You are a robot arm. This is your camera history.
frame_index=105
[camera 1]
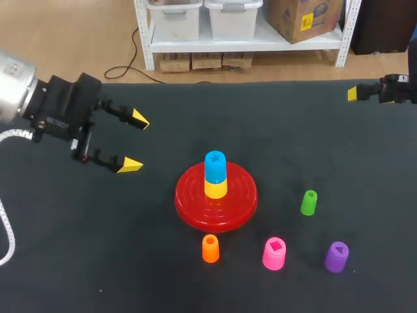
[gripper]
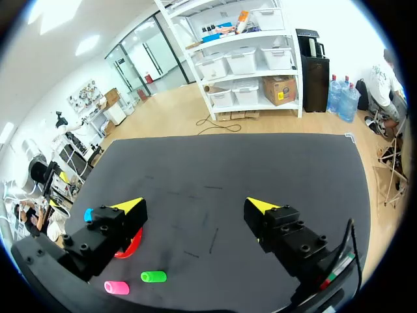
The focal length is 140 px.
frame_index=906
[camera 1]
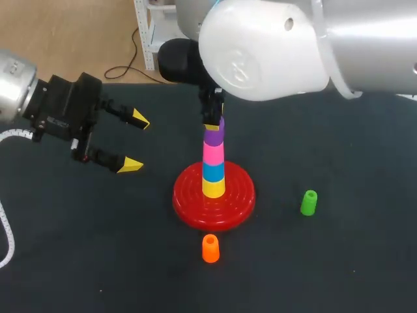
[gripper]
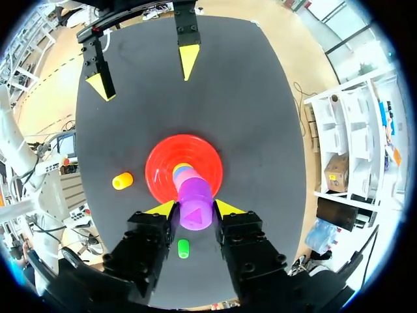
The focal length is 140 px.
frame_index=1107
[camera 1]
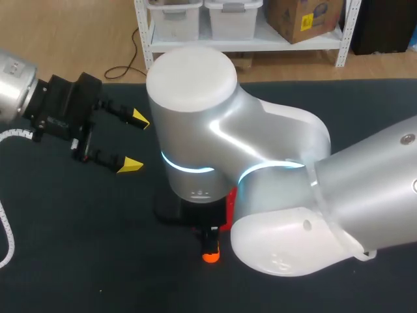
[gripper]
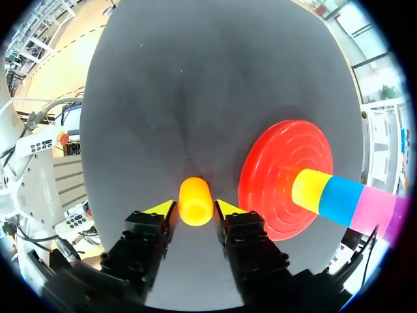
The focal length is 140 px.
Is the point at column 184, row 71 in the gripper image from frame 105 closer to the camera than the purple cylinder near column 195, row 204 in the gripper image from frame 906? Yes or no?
no
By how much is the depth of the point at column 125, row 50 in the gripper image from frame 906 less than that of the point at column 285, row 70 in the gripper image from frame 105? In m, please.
0.65m
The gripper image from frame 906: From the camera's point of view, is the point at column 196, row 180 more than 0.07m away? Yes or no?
yes
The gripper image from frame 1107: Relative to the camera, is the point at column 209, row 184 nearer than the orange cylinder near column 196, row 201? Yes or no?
no
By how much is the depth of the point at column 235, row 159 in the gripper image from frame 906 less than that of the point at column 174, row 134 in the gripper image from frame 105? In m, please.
1.60m
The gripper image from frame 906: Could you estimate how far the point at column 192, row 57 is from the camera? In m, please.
~0.11m
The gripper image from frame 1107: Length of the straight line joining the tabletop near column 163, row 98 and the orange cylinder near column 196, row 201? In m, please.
~0.11m
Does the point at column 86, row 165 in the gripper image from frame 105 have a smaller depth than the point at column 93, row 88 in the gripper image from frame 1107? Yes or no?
no
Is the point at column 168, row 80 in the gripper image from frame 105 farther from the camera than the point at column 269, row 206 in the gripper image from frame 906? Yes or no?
yes
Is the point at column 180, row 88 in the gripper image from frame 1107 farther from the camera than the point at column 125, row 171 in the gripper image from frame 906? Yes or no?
no
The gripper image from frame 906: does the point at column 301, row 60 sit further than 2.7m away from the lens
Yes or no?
no
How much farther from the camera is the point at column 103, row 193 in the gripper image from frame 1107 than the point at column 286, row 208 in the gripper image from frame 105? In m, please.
0.07m
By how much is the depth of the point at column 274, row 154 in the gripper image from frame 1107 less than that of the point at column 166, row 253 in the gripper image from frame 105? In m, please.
0.11m
